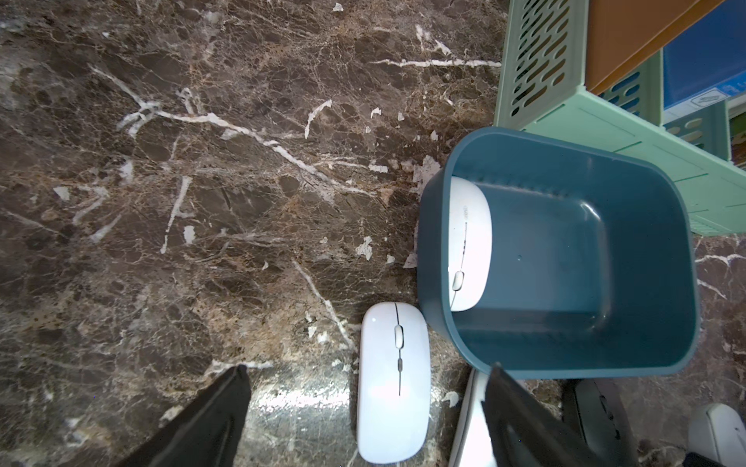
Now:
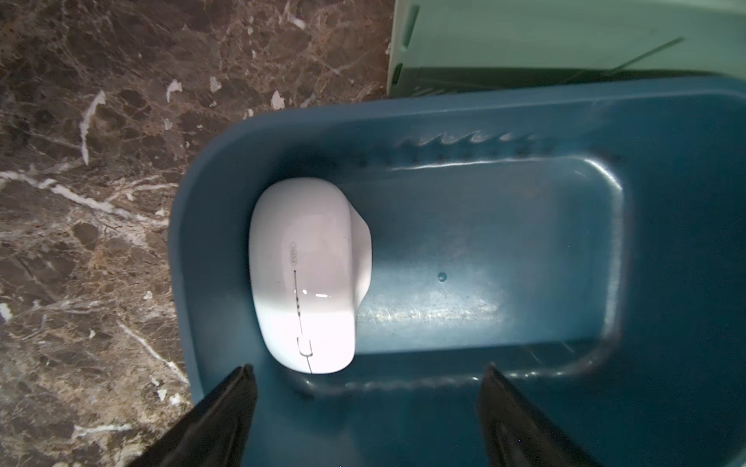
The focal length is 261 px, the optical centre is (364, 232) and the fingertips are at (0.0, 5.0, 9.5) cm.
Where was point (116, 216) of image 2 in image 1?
[316, 177]
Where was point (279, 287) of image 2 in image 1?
[455, 232]
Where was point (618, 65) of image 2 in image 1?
[614, 150]
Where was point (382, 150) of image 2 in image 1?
[496, 172]
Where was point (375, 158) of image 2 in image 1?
[488, 177]
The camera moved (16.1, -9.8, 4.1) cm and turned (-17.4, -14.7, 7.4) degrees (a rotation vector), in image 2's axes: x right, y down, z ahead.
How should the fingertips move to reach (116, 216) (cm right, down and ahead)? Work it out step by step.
Match in image 1: (316, 177)
Lens distortion: small
Corrected for the turn = (316, 177) rotated by (17.4, 14.7, -7.4) degrees = (369, 91)
Parallax in x = 369 - 116 = 253 px
Pixels from centre = 369 - 364 = 5 px
Depth = (focal length · move right - pixels from centre · move ahead) / parallax = (261 · 16.1 - 5 · 4.1) / 253 = (4202.1 - 20.5) / 253 = 4181.6 / 253 = 16.5 cm
Right of the camera = (x - centre x) · depth / focal length = (116 - 364) · 16.5 / 261 = -15.7 cm
Down from the camera = (y - centre y) · depth / focal length = (216 - 232) · 16.5 / 261 = -1.0 cm
Offset = (right, down, depth) - fingertips = (-15.7, -1.0, 16.5) - (0.0, 5.0, 9.5) = (-15.7, -6.0, 7.0) cm
Would the fingertips close on that exact spot? no
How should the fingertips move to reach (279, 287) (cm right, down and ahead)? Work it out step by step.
Match in image 1: (455, 232)
Lens distortion: small
Corrected for the turn = (455, 232) rotated by (17.4, 14.7, -7.4) degrees = (542, 124)
Parallax in x = 542 - 279 = 263 px
Pixels from centre = 542 - 364 = 178 px
Depth = (focal length · move right - pixels from centre · move ahead) / parallax = (261 · 16.1 - 178 · 4.1) / 263 = (4202.1 - 729.8) / 263 = 3472.3 / 263 = 13.2 cm
Right of the camera ≈ -4.3 cm
Down from the camera ≈ 2.6 cm
Offset = (right, down, depth) - fingertips = (-4.3, 2.6, 13.2) - (0.0, 5.0, 9.5) = (-4.3, -2.4, 3.7) cm
Would the fingertips close on that exact spot? no
